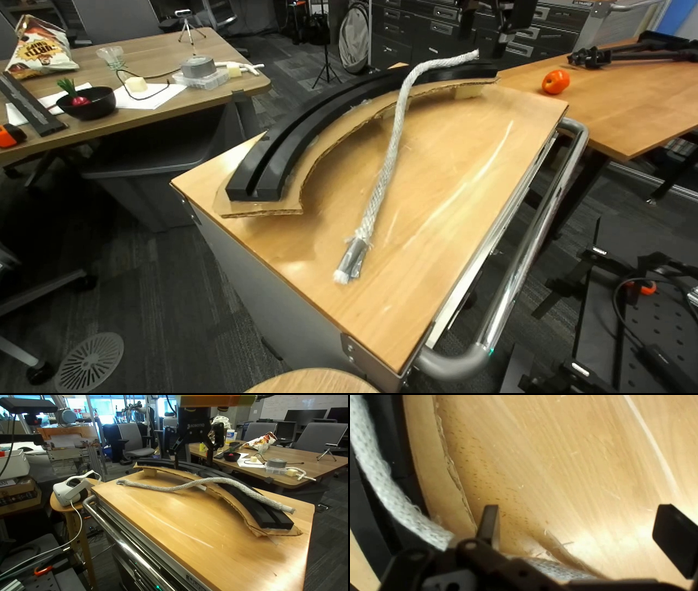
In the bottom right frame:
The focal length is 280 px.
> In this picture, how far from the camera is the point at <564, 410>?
27.0 cm.
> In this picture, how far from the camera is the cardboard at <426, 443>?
22.8 cm.
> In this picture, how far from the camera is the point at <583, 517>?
31.2 cm.
